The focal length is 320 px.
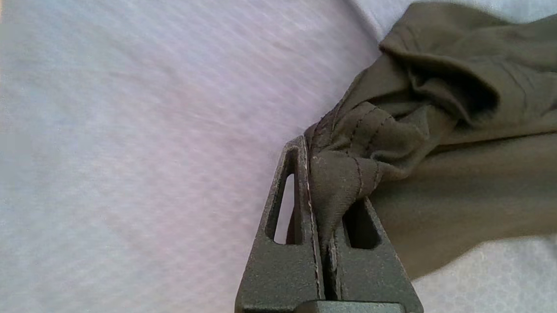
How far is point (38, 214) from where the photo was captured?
0.195 meters

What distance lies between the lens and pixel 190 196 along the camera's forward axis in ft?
0.624

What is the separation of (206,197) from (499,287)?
0.608 ft

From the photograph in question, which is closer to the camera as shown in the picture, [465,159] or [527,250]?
[465,159]

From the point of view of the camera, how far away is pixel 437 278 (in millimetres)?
191

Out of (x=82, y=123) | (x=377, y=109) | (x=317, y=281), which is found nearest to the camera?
(x=317, y=281)

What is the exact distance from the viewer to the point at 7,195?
194 millimetres

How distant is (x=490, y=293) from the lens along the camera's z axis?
191 millimetres

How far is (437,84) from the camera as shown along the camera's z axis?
0.149 meters

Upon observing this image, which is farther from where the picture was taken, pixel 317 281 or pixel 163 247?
pixel 163 247

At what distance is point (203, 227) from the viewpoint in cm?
19.0

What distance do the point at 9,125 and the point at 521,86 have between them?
27.2 centimetres

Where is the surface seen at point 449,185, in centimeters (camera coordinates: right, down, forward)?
(8.4, 1.4, 15.5)

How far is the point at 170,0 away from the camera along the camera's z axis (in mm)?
190

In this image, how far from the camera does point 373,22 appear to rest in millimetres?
193

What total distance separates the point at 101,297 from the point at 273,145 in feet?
0.466

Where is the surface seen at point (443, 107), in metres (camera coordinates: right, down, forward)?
(0.078, -0.023, 0.151)

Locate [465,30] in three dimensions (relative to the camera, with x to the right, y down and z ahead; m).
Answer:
(0.093, -0.063, 0.158)

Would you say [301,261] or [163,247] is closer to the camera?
[301,261]

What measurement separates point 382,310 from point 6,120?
0.727 feet

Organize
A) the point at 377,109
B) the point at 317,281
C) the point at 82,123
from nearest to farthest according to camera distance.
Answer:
the point at 317,281 < the point at 377,109 < the point at 82,123

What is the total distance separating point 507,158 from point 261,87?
0.438 ft
